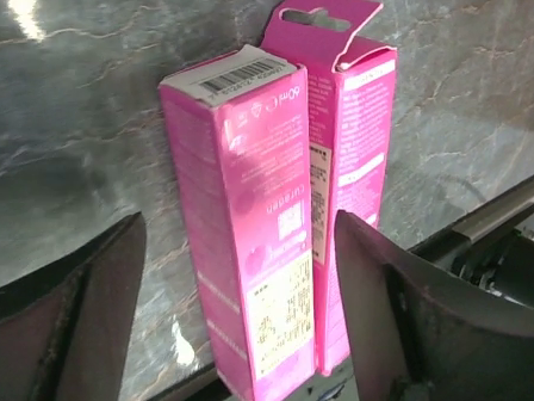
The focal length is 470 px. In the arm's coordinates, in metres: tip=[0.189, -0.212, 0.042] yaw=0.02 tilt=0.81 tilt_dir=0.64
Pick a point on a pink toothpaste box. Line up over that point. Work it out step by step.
Pink toothpaste box: pixel (235, 113)
Spot straight below the gripper: (235, 222)
Gap right in the picture ~ -0.001 m
Gap up in the picture ~ 0.037 m
Picture right, in the arm's axes = (cos(yaw), sin(yaw)) = (cos(0.02), sin(0.02)) = (1.000, 0.020)
Picture up, in the arm's axes = (-sin(yaw), cos(yaw)) = (-0.020, 1.000)
Move = gap right * picture right + gap up * picture up = -0.001 * (1.000, 0.020) + 0.037 * (-0.020, 1.000) = (-0.002, 0.037) m
Goal = tip + move = (0.189, -0.212) + (-0.002, 0.037) = (0.187, -0.175) m
Distance to move = sqrt((-0.002)**2 + 0.037**2) = 0.037 m
Already lined up (within 0.02 m)? 0.037 >= 0.02, so no
